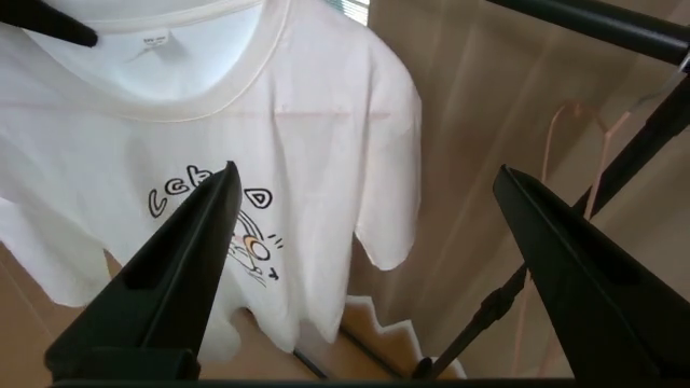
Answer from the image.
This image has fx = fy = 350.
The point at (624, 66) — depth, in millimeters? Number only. 411
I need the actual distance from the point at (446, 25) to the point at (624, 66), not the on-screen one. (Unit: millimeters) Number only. 237
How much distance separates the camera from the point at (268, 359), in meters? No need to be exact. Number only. 1.16
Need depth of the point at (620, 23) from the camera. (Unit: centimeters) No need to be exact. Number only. 26
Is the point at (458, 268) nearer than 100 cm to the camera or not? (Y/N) Y
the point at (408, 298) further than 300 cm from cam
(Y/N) N
